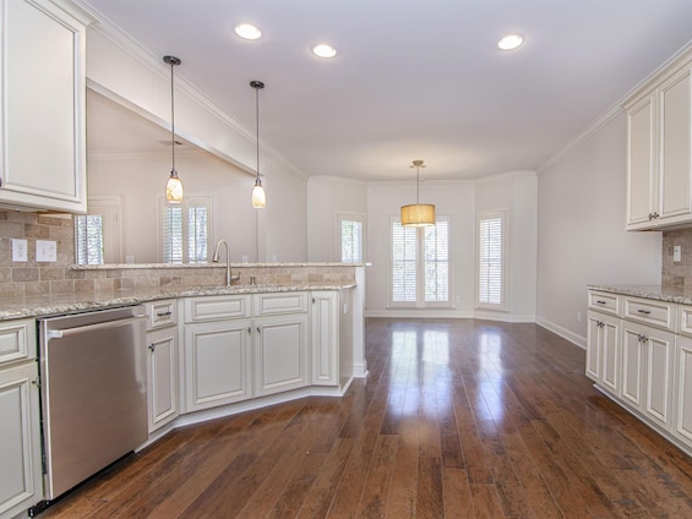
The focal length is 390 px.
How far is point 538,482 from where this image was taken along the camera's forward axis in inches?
78.4

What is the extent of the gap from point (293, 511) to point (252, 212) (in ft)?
14.6

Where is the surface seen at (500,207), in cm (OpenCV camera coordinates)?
(275, -93, 697)

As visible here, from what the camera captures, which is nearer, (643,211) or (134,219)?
(643,211)

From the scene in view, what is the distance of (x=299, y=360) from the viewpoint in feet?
10.4

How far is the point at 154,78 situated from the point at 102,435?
8.16 ft

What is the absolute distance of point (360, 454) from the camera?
7.50 feet

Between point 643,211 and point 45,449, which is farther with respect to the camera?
point 643,211

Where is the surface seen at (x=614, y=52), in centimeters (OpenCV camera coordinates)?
(192, -149, 281)

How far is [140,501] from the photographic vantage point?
6.04 ft

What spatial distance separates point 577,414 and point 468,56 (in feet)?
8.94

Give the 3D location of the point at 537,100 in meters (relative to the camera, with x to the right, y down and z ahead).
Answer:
(1.79, -1.49, 3.67)

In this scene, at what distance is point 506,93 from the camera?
11.4 ft

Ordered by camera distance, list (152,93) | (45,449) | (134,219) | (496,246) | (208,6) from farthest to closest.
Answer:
(496,246) > (134,219) > (152,93) > (208,6) > (45,449)

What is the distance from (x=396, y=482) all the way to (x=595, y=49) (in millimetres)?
3121

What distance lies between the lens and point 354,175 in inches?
278

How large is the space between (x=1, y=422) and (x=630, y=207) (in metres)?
4.33

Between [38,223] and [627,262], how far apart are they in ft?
16.1

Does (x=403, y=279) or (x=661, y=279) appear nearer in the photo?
(x=661, y=279)

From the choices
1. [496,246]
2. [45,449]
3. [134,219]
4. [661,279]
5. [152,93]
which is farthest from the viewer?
[496,246]

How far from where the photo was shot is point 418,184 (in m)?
7.43

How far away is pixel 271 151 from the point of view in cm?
532

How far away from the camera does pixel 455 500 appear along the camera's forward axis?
185 centimetres
